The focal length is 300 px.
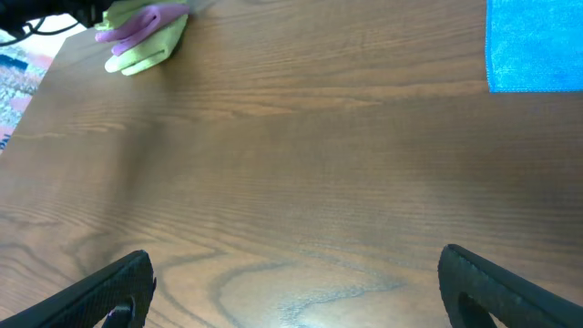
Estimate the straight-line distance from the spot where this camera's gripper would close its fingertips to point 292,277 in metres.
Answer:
0.211

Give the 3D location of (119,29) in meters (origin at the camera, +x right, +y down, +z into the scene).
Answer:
(-0.301, -0.238, 0.522)

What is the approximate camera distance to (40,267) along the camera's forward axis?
49.2 centimetres

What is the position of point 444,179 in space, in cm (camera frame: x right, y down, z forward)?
(13.8, 1.4, 26.2)

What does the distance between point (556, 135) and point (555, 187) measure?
44 mm

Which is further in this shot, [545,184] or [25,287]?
[25,287]

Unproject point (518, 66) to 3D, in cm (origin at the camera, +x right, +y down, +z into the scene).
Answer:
(20.9, -8.7, 26.6)

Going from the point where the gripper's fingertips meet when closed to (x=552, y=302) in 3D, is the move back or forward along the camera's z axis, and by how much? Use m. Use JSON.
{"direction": "back", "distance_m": 0.035}

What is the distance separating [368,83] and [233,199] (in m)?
0.209

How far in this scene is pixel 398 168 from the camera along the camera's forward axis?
28.4 cm

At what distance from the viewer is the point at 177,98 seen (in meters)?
0.493

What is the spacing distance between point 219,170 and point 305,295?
19.2 cm

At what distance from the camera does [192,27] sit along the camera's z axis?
562 millimetres

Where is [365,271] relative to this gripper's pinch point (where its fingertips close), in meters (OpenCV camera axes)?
(0.069, 0.062, 0.167)

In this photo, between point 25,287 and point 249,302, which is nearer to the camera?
point 249,302

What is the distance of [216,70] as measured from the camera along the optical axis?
474 millimetres

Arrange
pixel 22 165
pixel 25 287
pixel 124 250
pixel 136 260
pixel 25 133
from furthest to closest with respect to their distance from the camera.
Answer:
pixel 25 133
pixel 22 165
pixel 25 287
pixel 124 250
pixel 136 260

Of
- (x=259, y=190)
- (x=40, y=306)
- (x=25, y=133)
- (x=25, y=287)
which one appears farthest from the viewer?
(x=25, y=133)

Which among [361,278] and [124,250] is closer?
[361,278]

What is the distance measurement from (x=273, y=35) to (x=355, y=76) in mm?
165

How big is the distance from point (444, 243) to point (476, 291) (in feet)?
0.632

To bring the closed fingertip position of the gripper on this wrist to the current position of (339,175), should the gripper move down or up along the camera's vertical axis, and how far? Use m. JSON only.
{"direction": "up", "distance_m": 0.022}

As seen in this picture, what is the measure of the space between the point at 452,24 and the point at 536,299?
13.14 inches

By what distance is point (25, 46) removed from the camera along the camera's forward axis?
102.2cm

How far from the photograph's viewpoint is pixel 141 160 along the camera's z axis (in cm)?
47.4

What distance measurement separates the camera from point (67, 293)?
0.222 feet

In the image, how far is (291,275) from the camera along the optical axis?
0.292m
